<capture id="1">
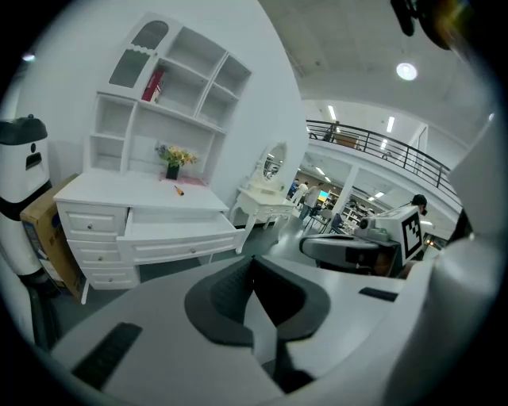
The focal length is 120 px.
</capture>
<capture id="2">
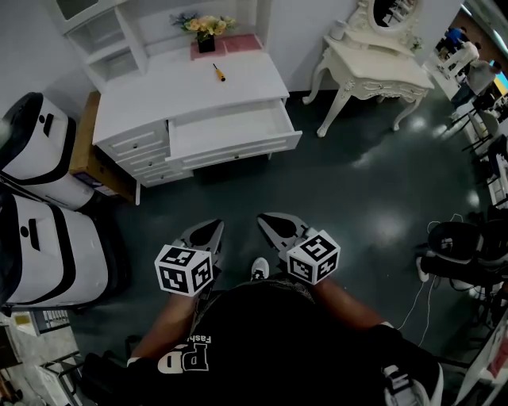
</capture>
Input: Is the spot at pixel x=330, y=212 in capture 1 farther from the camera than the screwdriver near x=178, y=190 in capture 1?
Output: Yes
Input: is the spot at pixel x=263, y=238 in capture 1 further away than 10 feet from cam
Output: No
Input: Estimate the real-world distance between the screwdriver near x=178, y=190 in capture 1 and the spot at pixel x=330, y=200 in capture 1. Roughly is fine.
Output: The distance is about 17 feet.
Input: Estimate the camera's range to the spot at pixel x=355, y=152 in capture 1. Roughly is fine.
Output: Around 10 feet.
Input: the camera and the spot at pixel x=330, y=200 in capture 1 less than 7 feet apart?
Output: No
